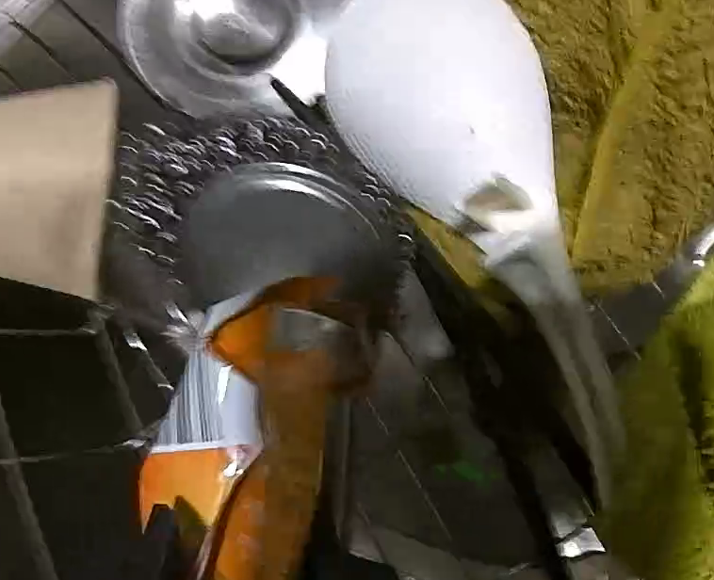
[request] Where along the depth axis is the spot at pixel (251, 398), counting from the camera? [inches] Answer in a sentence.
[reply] The distance from the camera to the spot at pixel (251, 398) comes out to 4.0 inches.
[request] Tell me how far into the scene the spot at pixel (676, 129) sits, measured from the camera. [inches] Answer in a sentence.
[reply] The spot at pixel (676, 129) lies at roughly 4.4 inches from the camera.
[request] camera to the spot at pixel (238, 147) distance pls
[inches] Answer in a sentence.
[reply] From the viewpoint of this photo, the spot at pixel (238, 147) is 5.9 inches away.
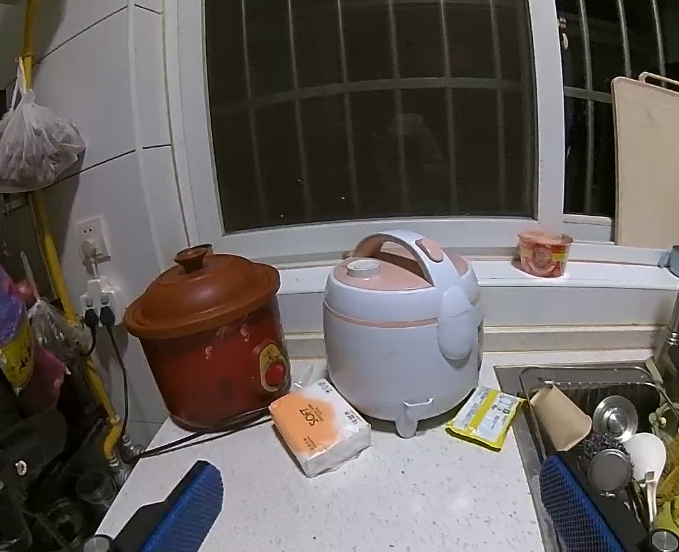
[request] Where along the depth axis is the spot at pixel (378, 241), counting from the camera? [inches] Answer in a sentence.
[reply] The distance from the camera to the spot at pixel (378, 241) comes out to 19.2 inches.
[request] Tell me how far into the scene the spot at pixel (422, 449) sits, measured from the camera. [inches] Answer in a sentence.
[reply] The spot at pixel (422, 449) lies at roughly 17.1 inches from the camera.
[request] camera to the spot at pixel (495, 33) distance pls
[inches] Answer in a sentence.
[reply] From the viewpoint of this photo, the spot at pixel (495, 33) is 27.6 inches away.
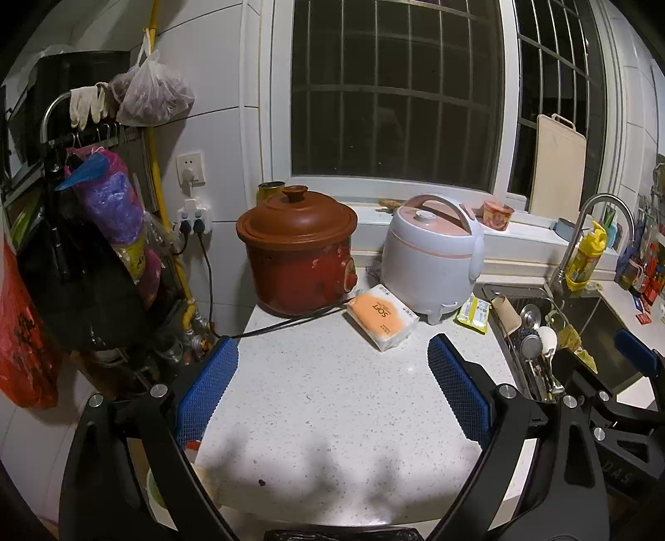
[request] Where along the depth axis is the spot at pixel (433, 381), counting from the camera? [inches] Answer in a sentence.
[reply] The distance from the camera to the spot at pixel (433, 381) comes out to 14.7 inches.
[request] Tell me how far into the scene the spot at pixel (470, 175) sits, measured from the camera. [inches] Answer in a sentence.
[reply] The spot at pixel (470, 175) lies at roughly 30.1 inches from the camera.
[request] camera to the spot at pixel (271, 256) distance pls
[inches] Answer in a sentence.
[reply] From the viewpoint of this photo, the spot at pixel (271, 256) is 16.3 inches away.
